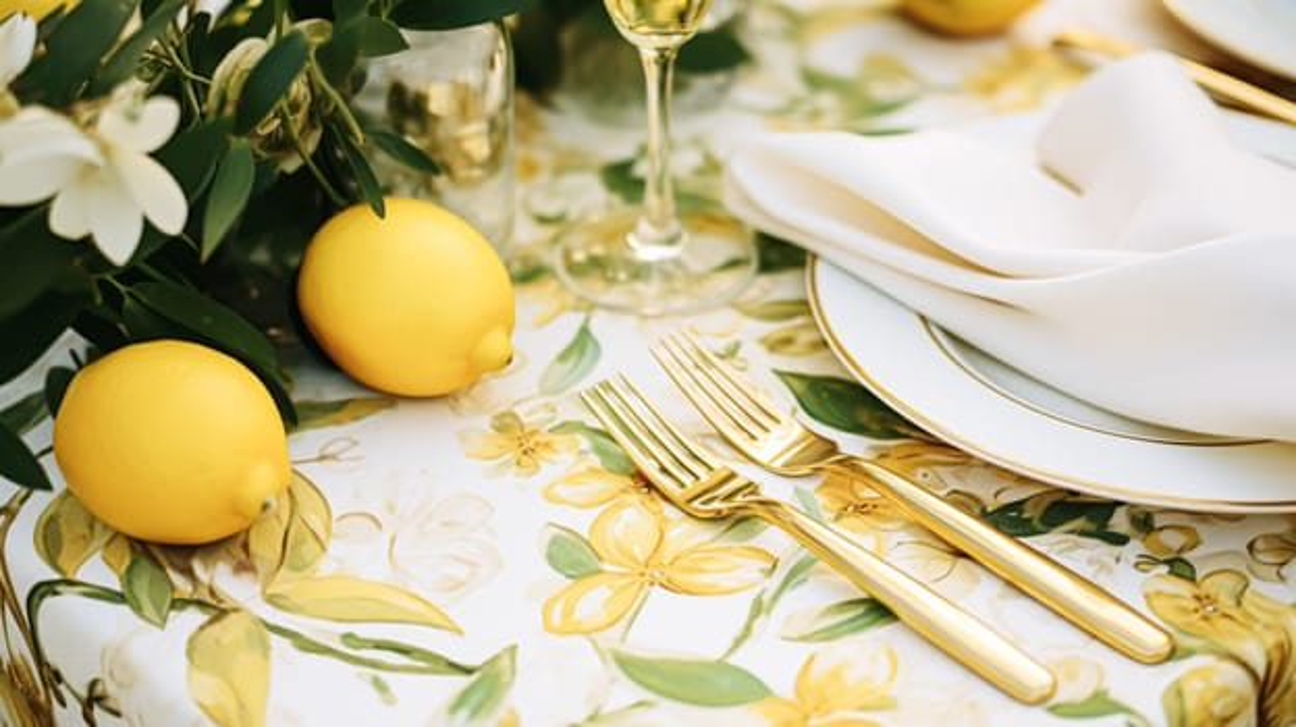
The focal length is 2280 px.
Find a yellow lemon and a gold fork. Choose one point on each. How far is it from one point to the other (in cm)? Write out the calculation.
Yellow lemon: at (171, 443), depth ≈ 64.5 cm
Gold fork: at (919, 501), depth ≈ 67.3 cm
Difference across the image ≈ 21.6 cm
Depth difference = 67.3 − 64.5 = 2.8 cm
Distance = √(difference across the image² + depth difference²) = √(21.6² + 2.8²) = 21.8 cm
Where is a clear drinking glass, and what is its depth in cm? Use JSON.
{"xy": [451, 121], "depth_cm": 79.1}
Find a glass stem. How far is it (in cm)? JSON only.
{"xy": [659, 160], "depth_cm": 80.1}
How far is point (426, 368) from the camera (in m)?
0.710
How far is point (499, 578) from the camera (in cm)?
66.6
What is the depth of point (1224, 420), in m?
0.669
